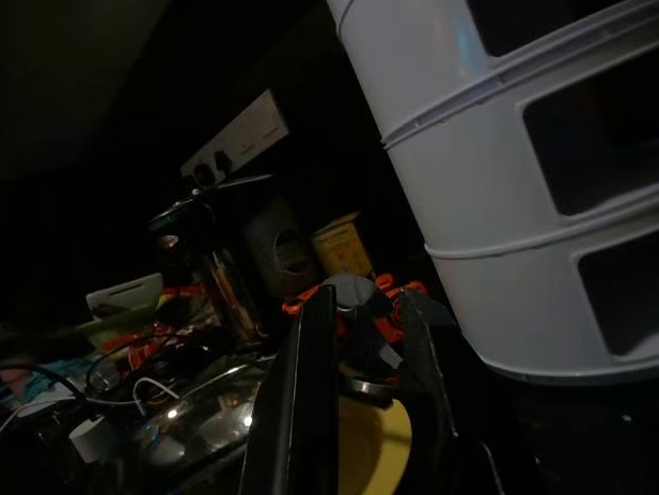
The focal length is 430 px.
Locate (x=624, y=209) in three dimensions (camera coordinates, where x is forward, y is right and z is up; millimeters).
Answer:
(262, 178, 23)

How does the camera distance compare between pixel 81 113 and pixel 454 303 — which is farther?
pixel 81 113

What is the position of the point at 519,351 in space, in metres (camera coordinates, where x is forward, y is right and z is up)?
(0.320, 0.139, -0.076)

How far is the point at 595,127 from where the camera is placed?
0.42 metres

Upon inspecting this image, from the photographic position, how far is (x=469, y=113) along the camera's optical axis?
0.915ft

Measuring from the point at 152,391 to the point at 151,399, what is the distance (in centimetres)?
1.0

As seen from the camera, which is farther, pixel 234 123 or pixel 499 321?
pixel 234 123

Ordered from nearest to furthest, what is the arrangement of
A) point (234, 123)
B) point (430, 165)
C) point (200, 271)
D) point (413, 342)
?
point (413, 342) < point (430, 165) < point (200, 271) < point (234, 123)

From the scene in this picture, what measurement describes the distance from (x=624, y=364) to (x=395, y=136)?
222 millimetres

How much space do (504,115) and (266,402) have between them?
0.25m

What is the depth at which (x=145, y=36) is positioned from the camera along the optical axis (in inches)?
31.11

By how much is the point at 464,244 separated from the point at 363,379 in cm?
24.6

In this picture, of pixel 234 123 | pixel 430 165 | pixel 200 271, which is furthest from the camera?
pixel 234 123

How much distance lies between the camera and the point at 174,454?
32.6cm

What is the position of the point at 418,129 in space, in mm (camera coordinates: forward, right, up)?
(315, 64, 86)

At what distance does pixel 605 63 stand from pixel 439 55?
0.10 m

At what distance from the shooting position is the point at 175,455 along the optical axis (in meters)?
0.32

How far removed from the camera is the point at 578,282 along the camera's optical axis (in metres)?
0.28

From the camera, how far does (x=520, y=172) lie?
0.27 metres

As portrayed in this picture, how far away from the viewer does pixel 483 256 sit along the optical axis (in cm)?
31.0

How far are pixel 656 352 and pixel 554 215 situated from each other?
0.11 m

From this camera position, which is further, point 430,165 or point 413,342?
point 430,165

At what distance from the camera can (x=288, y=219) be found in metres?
0.62
